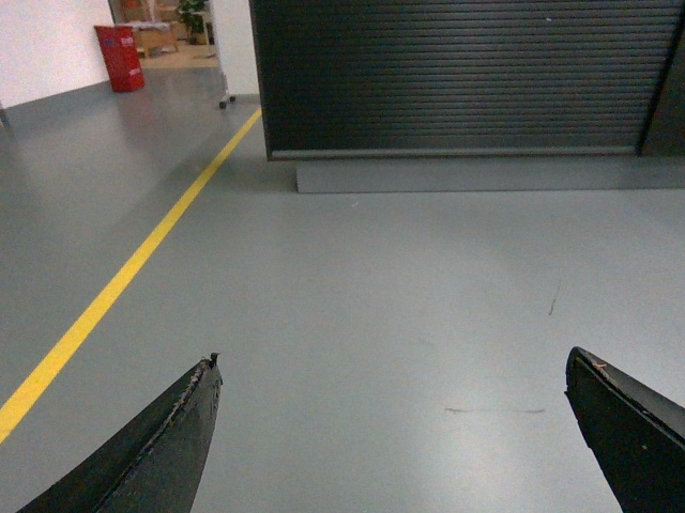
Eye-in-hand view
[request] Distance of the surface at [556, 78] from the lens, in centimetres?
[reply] About 137.9 cm
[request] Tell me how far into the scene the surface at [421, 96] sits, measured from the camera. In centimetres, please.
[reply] About 141.1 cm
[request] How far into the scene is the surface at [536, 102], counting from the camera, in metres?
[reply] About 1.415 m
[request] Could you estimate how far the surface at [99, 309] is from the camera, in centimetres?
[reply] About 104.8 cm
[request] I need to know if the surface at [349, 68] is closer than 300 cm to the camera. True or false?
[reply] True
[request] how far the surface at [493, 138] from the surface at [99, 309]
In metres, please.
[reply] About 1.301 m
